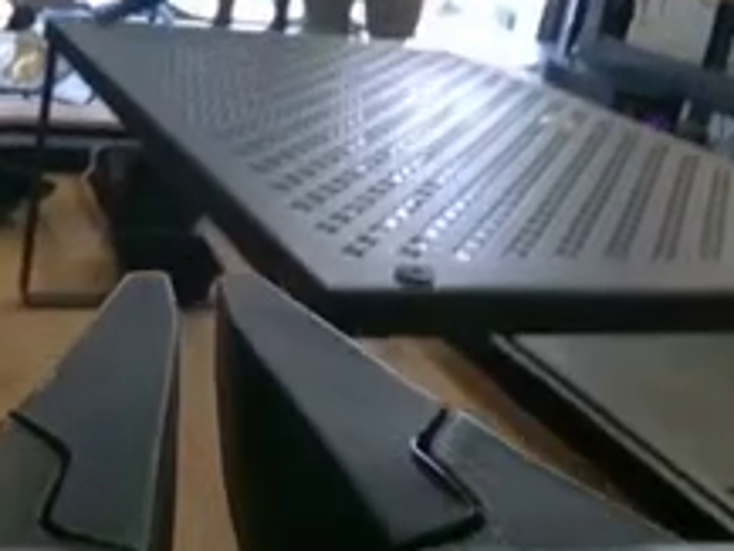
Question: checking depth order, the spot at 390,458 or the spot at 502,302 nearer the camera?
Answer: The spot at 390,458.

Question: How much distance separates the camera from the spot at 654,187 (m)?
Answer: Approx. 0.398 m.

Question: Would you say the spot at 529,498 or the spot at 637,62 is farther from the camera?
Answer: The spot at 637,62.

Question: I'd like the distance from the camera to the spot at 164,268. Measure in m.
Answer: Approx. 0.624 m.

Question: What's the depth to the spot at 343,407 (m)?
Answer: Approx. 0.080 m.

